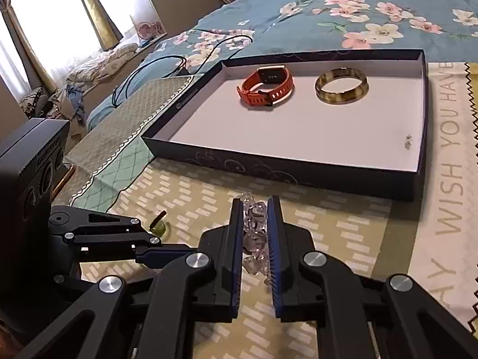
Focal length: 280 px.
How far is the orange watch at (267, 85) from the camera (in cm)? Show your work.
Real span ≈ 7.0 cm
Edge pixels: (246, 103), (288, 69)
Span in pixels = sqrt((288 - 246)^2 + (103 - 69)^2) = 54 px
Depth = focal length * real span / span in pixels = 280 * 7.0 / 54 = 36.3 cm
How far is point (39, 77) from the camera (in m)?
1.809
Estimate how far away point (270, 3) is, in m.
1.091
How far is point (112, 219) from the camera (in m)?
0.194
